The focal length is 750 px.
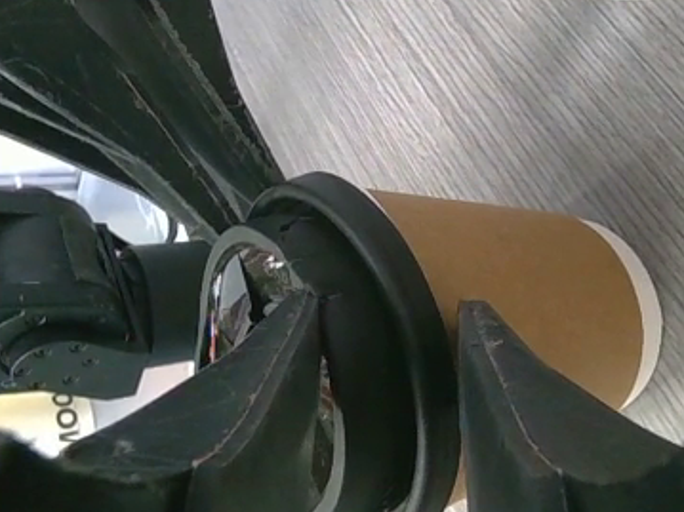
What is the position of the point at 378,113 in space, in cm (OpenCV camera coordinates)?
(1.5, -5.9, 30.7)

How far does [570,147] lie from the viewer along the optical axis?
22.3cm

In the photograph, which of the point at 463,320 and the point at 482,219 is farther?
the point at 482,219

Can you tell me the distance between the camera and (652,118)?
0.647 ft

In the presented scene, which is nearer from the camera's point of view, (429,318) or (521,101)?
(429,318)

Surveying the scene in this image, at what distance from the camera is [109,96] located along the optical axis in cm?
14.9

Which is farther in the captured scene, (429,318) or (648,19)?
(648,19)

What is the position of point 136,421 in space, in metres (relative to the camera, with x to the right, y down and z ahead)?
(-0.023, 0.019, 0.087)

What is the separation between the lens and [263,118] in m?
0.397

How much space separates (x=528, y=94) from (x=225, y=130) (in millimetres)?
110

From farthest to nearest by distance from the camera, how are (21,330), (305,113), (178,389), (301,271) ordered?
(305,113) > (21,330) > (301,271) > (178,389)

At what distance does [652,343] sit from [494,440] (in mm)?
132

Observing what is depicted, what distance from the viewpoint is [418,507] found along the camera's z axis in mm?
148

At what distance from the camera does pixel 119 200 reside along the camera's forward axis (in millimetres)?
591

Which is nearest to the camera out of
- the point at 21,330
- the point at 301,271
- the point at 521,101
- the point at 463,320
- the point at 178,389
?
the point at 178,389

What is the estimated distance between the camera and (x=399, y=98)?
0.294m

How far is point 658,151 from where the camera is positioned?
197 mm

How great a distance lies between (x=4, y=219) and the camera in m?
0.334

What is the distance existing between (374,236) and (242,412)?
0.216ft

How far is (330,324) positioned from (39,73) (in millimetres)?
70

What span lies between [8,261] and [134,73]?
0.653 ft

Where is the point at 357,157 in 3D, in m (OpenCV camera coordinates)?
(0.007, -0.043, 0.323)
